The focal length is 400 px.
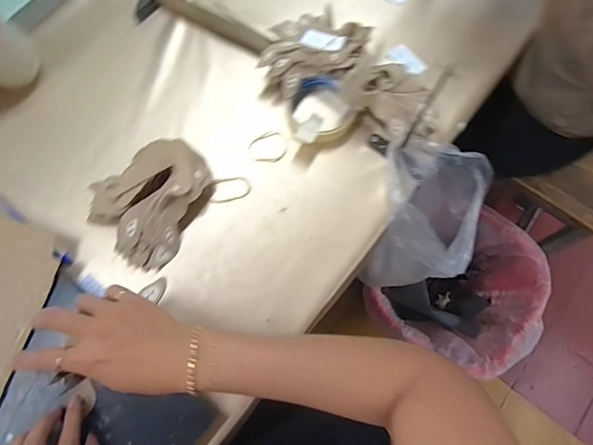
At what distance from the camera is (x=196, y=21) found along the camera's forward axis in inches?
21.76

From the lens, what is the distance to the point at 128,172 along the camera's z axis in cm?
46.7

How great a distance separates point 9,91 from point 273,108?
0.334m

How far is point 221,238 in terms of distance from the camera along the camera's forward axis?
47.5 centimetres

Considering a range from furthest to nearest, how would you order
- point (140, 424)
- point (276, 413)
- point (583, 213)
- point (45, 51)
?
point (583, 213), point (45, 51), point (276, 413), point (140, 424)

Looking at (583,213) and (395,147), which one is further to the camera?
(583,213)

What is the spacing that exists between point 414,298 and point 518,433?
1.763ft

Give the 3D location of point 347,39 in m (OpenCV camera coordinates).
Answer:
(0.061, -0.219, 0.483)

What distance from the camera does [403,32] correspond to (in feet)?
1.873

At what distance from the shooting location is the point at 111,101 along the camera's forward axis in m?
0.520

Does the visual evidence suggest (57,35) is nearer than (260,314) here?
No

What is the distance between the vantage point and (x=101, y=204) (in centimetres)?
46.5

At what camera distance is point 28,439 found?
362mm

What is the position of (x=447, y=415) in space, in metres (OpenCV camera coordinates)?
(0.109, 0.140, 0.292)

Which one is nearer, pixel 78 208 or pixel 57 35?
pixel 78 208

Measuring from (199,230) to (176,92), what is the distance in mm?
189

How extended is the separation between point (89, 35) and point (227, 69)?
196 mm

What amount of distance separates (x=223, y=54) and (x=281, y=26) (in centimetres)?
8.6

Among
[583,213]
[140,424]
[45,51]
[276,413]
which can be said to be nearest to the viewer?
[140,424]

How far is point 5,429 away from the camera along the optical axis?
1.315ft

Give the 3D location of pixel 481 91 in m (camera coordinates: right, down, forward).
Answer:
(0.247, -0.174, 0.539)

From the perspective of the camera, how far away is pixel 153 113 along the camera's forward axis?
0.517m

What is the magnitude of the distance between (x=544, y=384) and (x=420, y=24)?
1.090 m
